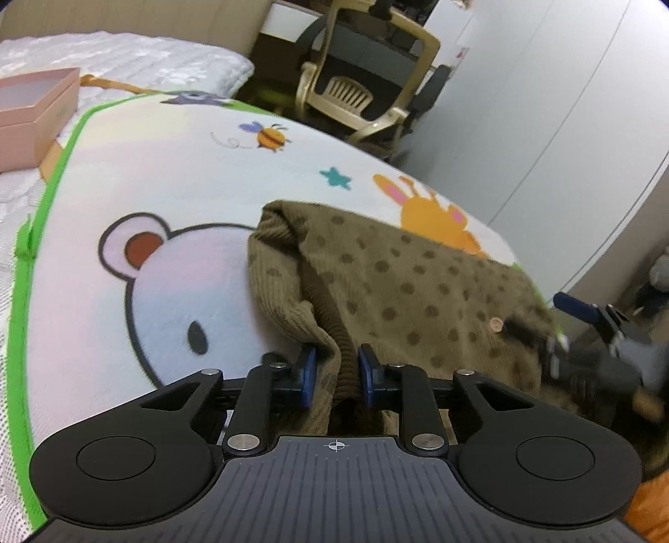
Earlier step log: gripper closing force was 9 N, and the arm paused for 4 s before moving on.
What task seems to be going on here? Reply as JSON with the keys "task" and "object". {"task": "handling or folding a garment", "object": "brown polka-dot cloth garment"}
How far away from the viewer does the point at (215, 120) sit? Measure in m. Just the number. 0.344
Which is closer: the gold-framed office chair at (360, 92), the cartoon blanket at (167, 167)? cartoon blanket
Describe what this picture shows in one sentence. A black two-fingered gripper reaches toward a brown polka-dot garment lying on a cartoon-print mat with a green border, with a second gripper at the right and an office chair in the background.
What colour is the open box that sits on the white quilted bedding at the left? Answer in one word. Pink
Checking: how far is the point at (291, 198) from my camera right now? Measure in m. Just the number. 0.308
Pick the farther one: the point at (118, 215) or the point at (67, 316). point at (118, 215)
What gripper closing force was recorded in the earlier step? The recorded gripper closing force was 9 N.
